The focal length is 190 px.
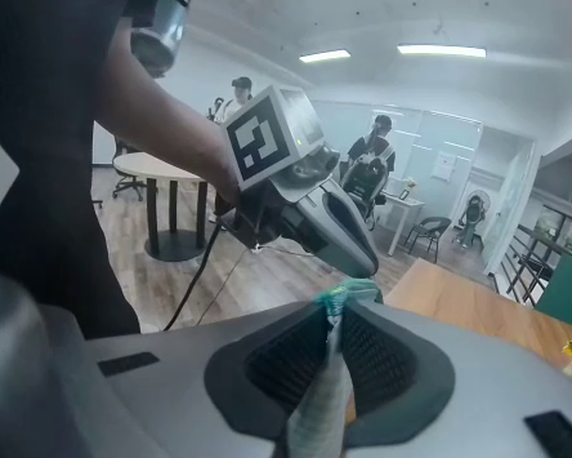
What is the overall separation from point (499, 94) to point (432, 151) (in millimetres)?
1514

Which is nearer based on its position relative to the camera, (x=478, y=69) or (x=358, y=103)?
(x=478, y=69)

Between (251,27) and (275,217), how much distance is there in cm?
462.3

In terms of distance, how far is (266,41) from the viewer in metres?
2.971

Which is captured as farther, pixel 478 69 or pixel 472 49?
pixel 478 69

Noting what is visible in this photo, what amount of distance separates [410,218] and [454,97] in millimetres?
2213

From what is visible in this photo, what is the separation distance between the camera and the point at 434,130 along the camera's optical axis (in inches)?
88.69

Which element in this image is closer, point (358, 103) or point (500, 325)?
point (500, 325)

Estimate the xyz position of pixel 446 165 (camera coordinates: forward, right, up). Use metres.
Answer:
(2.228, 2.454, 0.945)

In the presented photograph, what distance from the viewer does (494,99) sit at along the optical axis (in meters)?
1.440

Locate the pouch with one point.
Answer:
(316,416)

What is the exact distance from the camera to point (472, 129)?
72.26 inches

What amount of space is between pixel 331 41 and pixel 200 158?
4311 mm

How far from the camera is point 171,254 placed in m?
1.579

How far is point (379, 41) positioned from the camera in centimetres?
210.3

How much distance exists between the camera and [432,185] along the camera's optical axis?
2.426 metres

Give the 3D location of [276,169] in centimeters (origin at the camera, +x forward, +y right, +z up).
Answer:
(14.1, -0.8, 4.3)

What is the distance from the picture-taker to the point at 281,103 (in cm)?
12.6
